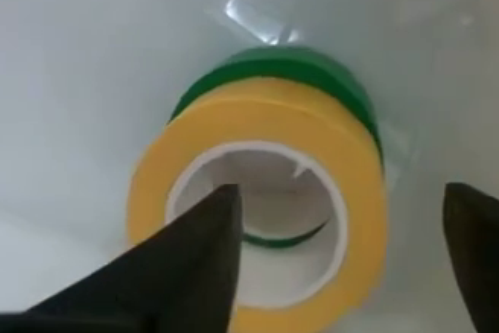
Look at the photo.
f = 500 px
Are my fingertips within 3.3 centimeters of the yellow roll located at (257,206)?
No.
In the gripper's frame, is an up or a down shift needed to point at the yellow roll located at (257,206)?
Move the gripper down.
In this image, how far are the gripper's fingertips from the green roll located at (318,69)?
My estimate: 1.7 inches.
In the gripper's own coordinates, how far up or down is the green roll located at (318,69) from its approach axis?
It's 0.9 inches up.
